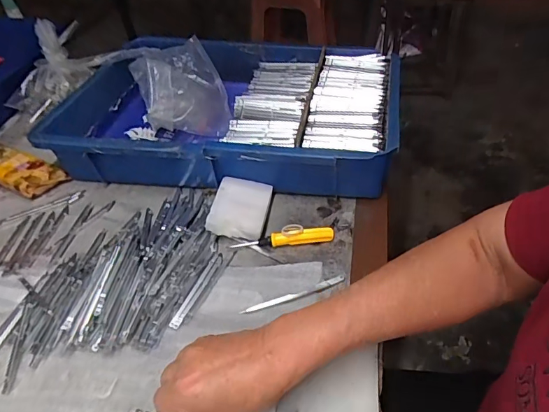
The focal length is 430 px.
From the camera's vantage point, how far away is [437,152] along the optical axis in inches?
56.79

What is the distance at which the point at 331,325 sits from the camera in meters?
0.313

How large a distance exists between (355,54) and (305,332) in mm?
468

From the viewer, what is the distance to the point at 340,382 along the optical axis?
1.163ft

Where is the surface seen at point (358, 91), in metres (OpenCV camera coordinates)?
(0.114, -0.152, 0.558)

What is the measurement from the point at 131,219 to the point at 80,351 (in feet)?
0.547

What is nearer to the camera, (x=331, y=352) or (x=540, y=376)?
(x=540, y=376)

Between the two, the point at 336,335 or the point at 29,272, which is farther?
the point at 29,272

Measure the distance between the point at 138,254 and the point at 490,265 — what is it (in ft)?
1.120

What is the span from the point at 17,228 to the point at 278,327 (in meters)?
0.361

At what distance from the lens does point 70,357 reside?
409mm

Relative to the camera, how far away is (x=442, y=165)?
1.416 meters

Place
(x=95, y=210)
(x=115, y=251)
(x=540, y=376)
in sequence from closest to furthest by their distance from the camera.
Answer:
(x=540, y=376) → (x=115, y=251) → (x=95, y=210)

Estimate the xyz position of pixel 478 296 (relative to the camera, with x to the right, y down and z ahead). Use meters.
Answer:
(0.161, 0.071, 0.313)

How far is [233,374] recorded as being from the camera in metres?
0.306

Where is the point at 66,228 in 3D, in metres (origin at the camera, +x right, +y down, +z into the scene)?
(-0.228, 0.026, 0.532)

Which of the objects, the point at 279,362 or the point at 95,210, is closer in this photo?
the point at 279,362

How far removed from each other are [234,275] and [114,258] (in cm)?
11.7

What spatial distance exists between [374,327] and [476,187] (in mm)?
1229

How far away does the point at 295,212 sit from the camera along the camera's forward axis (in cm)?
51.4

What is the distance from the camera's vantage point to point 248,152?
0.485 m

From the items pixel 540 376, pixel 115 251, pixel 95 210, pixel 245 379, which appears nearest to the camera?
pixel 540 376

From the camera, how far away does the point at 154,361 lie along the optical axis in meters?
0.393
